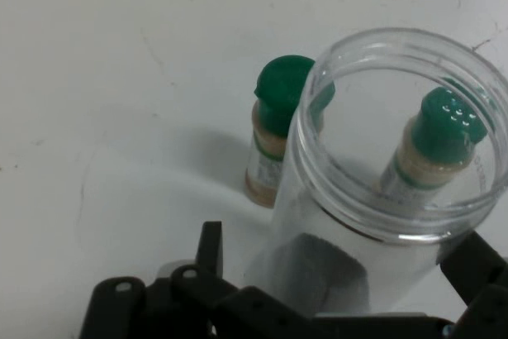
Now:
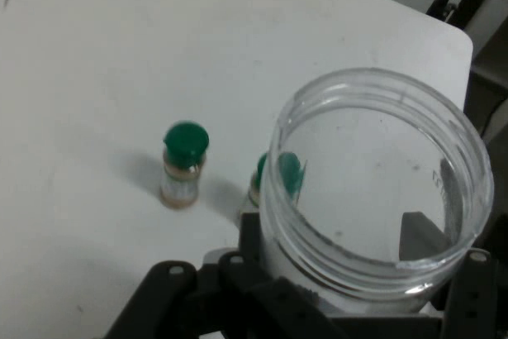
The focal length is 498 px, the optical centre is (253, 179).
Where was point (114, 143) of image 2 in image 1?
[164, 120]
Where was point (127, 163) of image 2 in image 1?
[188, 146]
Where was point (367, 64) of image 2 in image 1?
out of view
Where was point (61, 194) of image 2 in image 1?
[100, 206]
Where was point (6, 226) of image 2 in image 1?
[24, 269]
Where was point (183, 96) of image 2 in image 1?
[249, 39]
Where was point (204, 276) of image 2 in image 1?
on the gripper
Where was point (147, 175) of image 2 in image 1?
[221, 160]
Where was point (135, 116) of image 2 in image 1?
[187, 77]
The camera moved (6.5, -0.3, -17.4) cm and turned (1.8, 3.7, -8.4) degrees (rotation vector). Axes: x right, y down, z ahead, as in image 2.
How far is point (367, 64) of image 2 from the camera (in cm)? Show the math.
Same point in image 1: out of view, so can't triangulate
Estimated depth: about 64.6 cm
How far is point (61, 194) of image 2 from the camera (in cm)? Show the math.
Same point in image 1: (100, 206)
Lens distortion: small
With the camera's turn undone = (100, 206) rotated by (-1.8, -3.7, 8.4) degrees = (60, 197)
Shift in y = 197 - 194 = 3 px, too small to triangulate
Estimated depth: about 47.6 cm
